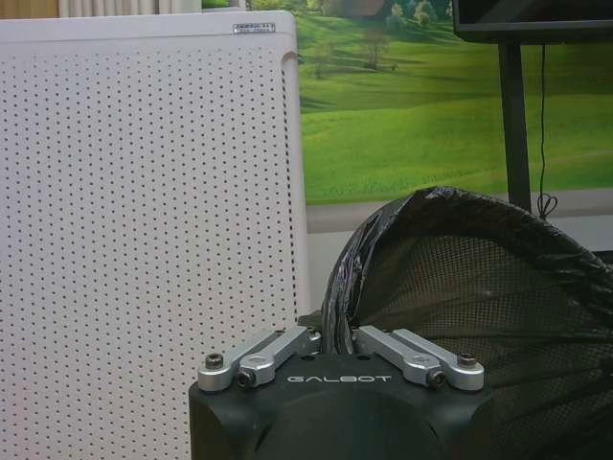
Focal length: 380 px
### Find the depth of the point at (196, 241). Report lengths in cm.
62.1 cm.

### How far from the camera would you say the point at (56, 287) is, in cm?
61.5 cm.

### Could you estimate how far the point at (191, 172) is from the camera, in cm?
62.4 cm.

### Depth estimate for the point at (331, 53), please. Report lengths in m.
1.170 m.

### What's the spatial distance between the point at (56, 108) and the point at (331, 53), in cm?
81.9 cm.

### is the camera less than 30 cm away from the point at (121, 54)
No.

